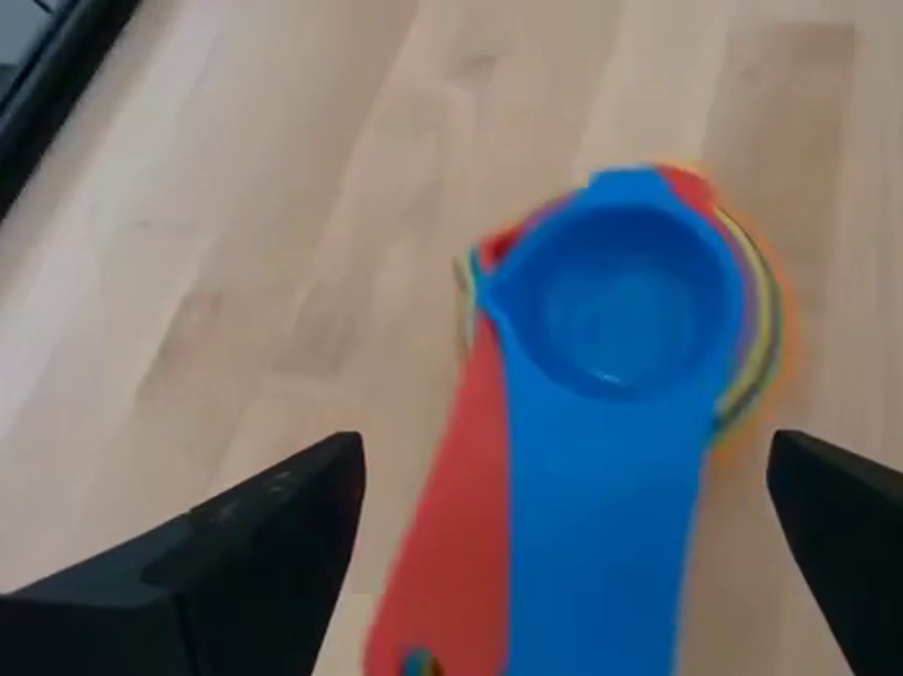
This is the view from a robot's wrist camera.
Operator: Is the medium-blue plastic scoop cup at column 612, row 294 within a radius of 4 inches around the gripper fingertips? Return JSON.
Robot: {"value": true}
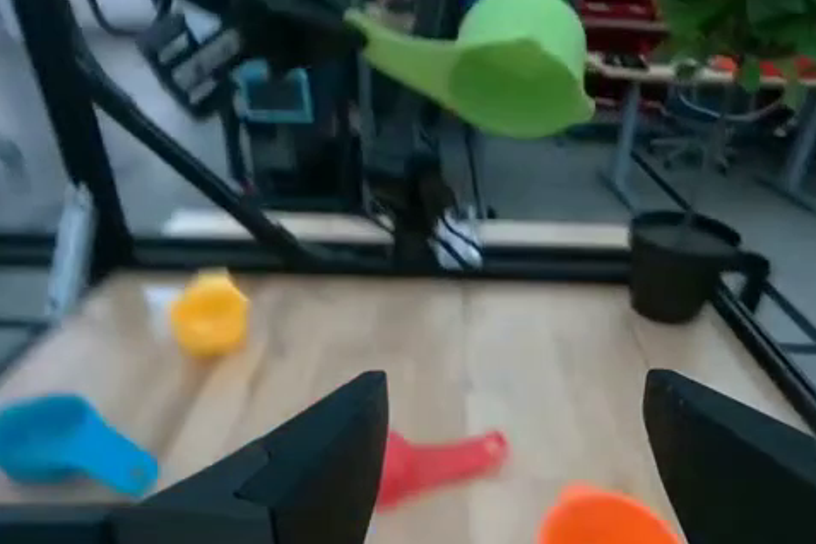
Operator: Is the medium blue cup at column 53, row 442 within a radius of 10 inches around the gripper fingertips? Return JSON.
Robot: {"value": false}
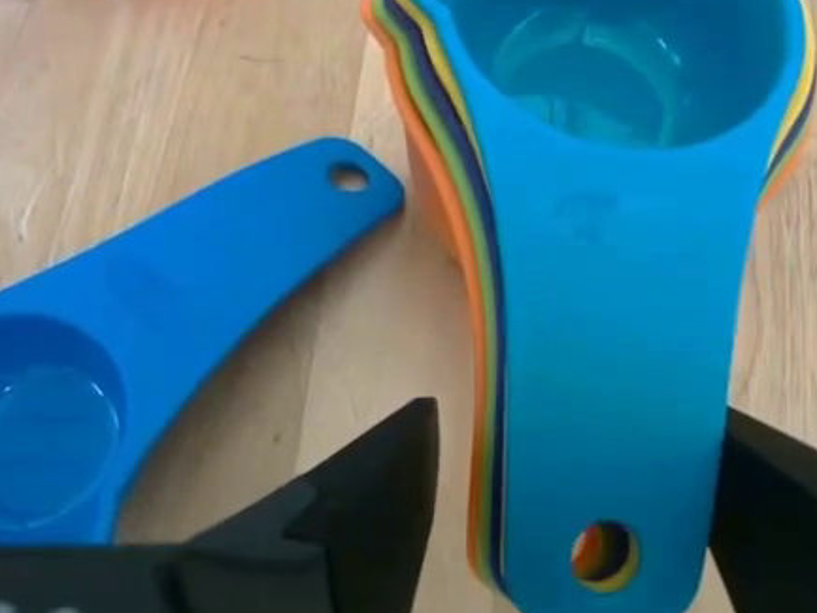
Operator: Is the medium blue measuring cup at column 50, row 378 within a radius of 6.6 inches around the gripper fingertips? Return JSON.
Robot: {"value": true}
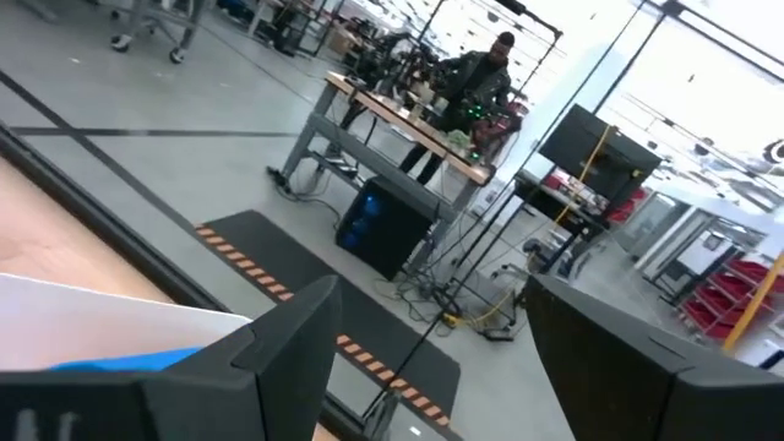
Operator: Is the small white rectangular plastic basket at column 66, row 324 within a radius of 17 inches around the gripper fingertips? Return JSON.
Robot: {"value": true}
